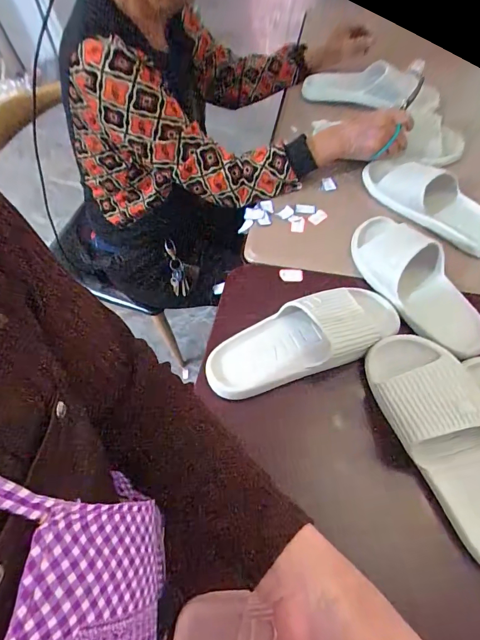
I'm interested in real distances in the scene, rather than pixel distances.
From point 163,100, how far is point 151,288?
462mm

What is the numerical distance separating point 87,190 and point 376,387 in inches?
27.71

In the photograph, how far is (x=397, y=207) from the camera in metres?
0.664

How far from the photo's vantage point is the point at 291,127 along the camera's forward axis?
837 mm

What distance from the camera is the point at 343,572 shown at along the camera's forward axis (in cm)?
21.6

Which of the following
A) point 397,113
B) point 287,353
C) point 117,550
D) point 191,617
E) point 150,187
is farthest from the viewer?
point 150,187

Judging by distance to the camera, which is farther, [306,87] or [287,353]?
[306,87]

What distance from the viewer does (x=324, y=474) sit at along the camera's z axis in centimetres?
50.6

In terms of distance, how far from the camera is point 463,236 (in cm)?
63.1

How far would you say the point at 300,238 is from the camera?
0.681 metres

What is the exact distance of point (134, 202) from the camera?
81.4 cm

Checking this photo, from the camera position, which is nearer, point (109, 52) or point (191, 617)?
point (191, 617)

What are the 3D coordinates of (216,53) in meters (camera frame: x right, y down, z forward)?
(-0.051, -0.579, 0.826)

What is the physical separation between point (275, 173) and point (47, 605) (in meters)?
0.670

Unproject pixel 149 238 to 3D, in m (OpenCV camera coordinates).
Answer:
(-0.208, -0.187, 0.875)

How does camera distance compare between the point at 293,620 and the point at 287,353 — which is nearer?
the point at 293,620

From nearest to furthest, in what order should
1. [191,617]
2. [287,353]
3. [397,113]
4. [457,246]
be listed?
[191,617], [287,353], [457,246], [397,113]

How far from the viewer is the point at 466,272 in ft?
2.022

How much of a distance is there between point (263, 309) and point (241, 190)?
0.811ft

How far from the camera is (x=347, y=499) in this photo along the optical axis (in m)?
0.496

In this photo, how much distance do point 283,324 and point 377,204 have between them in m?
0.301

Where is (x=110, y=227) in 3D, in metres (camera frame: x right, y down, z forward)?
(-0.294, -0.211, 0.866)

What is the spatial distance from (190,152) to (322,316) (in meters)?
0.379
